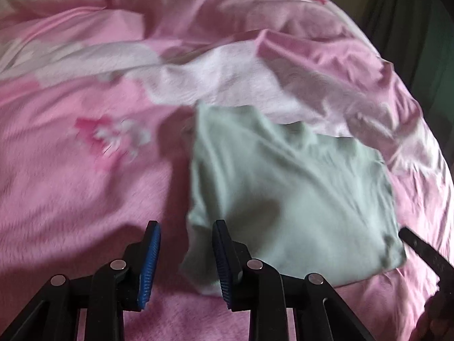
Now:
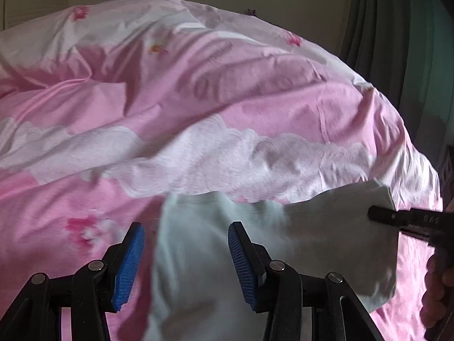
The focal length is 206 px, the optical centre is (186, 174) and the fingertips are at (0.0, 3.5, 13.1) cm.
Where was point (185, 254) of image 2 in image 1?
[231, 153]
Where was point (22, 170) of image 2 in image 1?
[25, 75]
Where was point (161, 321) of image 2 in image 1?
[205, 233]
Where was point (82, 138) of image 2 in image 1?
[99, 48]
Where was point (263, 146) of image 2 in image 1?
[292, 80]
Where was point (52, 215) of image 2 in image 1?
[57, 113]
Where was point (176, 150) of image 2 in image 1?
[206, 65]
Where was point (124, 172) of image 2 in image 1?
[152, 74]
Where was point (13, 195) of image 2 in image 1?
[9, 102]
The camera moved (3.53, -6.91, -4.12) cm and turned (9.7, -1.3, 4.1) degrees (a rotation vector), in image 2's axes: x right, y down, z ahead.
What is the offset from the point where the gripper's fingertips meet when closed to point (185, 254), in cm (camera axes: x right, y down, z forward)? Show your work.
Match in image 1: (231, 153)
Lens distortion: small
Corrected for the turn = (231, 153) rotated by (-9.7, 1.3, -4.1) degrees = (235, 185)
Shift in y = 185 − 254 = -69 px
Pixels from centre = 185 − 174 = 11 px
Depth = (focal length × move down − pixels from centre × move ahead) ÷ shift = (206 × (-6.91) − 11 × (-4.12)) ÷ (-69) = (-1423.46 − (-45.32)) ÷ (-69) = -1378.14 ÷ (-69) = 20.0 cm
Right of the camera ≈ 0.0 cm
Down from the camera ≈ 8.1 cm
From the fingertips = (right, down, depth) − fingertips = (0.0, 8.1, 20.0) − (0.0, 3.5, 13.1) = (0.0, 4.6, 6.9) cm
Between the fingers? no
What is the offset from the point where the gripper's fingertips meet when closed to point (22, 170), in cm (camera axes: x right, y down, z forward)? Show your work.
Match in image 1: (25, 75)
Lens distortion: too large to triangulate
Depth by eye ≈ 22.3 cm
Right of the camera ≈ -23.0 cm
Down from the camera ≈ -0.5 cm
From the fingertips = (right, down, depth) − fingertips = (-23.0, -0.5, 22.3) − (0.0, 3.5, 13.1) = (-23.0, -4.0, 9.2) cm
Between the fingers? no
